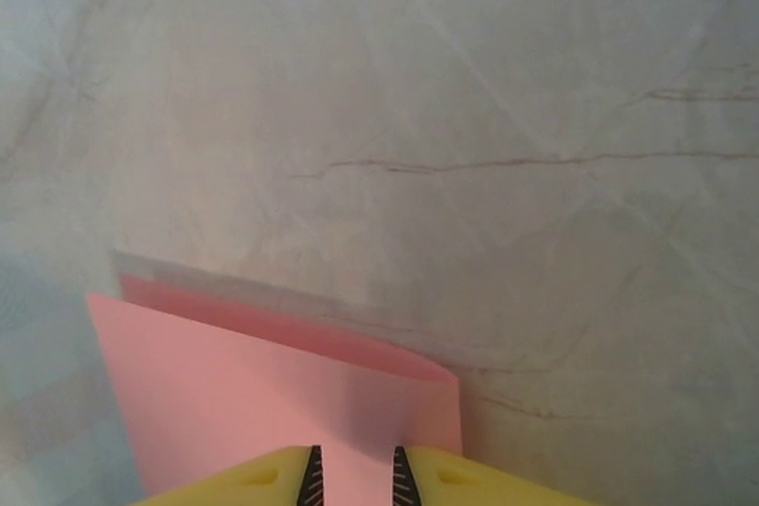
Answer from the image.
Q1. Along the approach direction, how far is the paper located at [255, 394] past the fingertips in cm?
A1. Around 2.9 centimetres.

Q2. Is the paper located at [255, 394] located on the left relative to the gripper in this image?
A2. Yes.

